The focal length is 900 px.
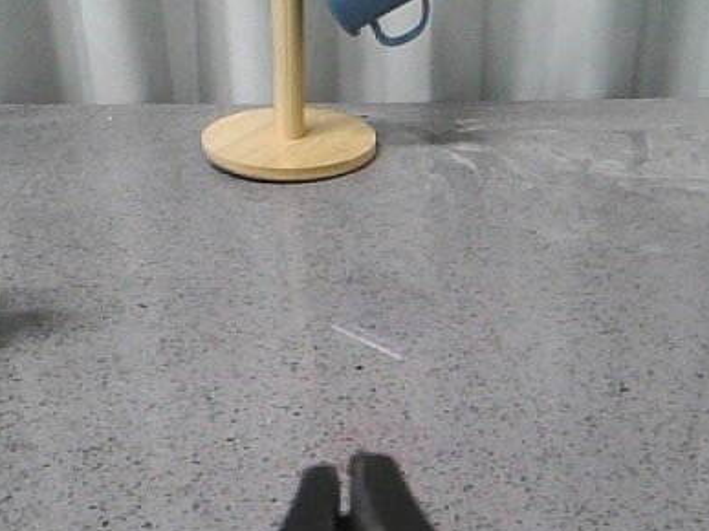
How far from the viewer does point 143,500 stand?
12.89 inches

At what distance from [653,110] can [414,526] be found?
0.712 metres

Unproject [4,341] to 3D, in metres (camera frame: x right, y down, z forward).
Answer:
(-0.167, 0.036, 0.430)

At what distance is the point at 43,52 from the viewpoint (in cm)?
79.3

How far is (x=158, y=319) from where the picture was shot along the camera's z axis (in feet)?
1.466

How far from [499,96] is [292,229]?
341 mm

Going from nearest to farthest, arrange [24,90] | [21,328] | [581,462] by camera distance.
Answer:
[581,462] < [21,328] < [24,90]

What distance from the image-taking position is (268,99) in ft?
2.577

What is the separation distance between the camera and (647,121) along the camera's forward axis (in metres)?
0.722

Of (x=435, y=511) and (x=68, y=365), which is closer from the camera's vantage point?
(x=435, y=511)

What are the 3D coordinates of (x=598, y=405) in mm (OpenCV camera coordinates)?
(102, 59, 378)

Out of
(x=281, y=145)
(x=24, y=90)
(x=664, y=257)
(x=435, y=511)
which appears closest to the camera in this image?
(x=435, y=511)

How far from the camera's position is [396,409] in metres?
0.377

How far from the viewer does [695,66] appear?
2.596 ft

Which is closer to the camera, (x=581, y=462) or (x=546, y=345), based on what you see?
(x=581, y=462)

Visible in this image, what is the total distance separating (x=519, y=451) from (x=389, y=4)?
13.45 inches

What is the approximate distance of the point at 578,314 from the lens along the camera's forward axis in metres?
0.449

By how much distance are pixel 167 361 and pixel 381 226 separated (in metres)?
0.184

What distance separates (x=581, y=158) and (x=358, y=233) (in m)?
0.204

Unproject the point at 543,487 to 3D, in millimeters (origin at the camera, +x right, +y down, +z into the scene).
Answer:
(69, 82, 332)

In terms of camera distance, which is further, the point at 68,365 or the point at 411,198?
the point at 411,198

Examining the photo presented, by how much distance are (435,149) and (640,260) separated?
0.697 ft

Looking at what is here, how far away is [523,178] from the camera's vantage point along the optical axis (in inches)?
24.20
